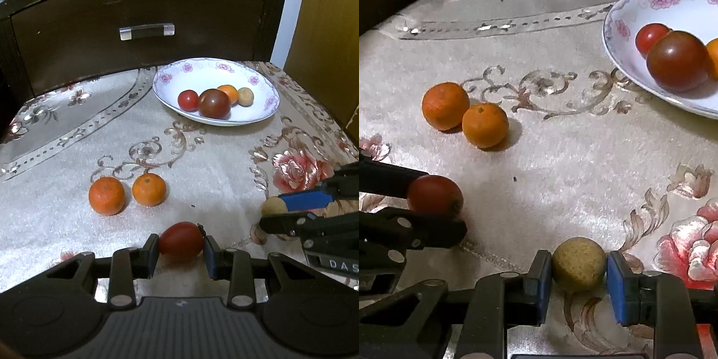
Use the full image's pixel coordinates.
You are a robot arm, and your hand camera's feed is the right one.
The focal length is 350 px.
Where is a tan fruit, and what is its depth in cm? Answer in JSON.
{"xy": [579, 263], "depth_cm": 13.6}
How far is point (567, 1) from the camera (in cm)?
32.9
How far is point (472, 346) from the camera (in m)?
0.06
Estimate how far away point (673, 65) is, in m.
0.21
